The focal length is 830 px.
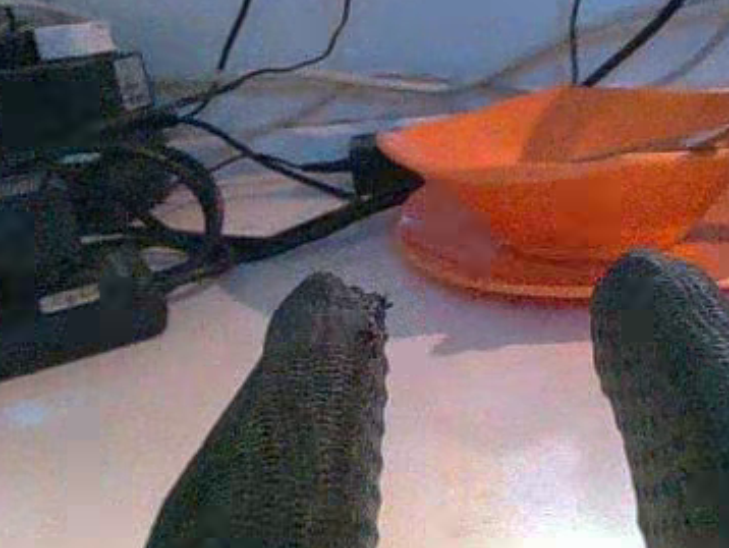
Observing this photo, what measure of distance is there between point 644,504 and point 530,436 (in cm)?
17.0

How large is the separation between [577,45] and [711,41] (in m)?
0.090

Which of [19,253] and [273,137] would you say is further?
[273,137]

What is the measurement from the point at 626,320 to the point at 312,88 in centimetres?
50.3

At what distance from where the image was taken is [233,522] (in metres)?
0.064

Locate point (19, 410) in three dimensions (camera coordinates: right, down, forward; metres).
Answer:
(-0.128, 0.050, 0.318)

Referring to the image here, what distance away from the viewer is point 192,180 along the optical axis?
16.84 inches

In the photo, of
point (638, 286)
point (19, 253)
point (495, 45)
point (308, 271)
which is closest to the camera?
point (638, 286)

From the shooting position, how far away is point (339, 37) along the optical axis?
0.559 meters

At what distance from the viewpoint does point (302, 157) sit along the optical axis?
570 millimetres

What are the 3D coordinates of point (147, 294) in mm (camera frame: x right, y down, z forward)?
(-93, 9, 365)

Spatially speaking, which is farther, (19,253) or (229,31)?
(229,31)

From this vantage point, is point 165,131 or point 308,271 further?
point 165,131

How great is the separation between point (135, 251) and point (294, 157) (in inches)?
7.77

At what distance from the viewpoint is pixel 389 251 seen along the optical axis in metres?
0.420

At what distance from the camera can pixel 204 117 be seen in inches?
23.17

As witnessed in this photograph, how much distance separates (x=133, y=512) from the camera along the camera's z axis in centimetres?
24.6

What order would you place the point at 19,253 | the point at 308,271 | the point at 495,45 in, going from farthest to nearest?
the point at 495,45
the point at 308,271
the point at 19,253

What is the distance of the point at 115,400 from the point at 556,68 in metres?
0.361

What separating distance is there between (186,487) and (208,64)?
0.546 metres

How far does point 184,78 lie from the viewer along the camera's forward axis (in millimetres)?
586

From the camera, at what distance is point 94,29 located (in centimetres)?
53.6

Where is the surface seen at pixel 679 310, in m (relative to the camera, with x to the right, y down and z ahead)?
(0.032, 0.004, 0.081)
